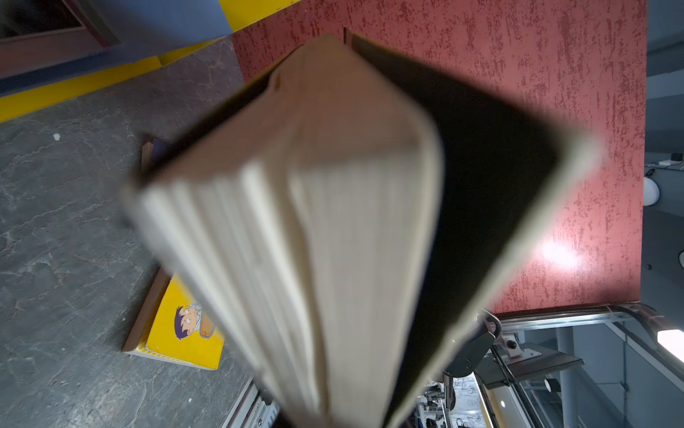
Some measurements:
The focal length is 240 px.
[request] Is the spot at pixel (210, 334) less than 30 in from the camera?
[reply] yes
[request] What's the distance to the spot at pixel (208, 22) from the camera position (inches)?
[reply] Close to 12.4 in.
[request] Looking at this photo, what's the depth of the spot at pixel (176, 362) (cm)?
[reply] Roughly 33.2 cm from the viewpoint.
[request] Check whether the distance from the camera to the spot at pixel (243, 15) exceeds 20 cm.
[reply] yes
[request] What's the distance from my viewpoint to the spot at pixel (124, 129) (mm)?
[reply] Close to 329 mm.
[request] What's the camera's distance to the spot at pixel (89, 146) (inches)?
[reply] I'd say 11.2 in.
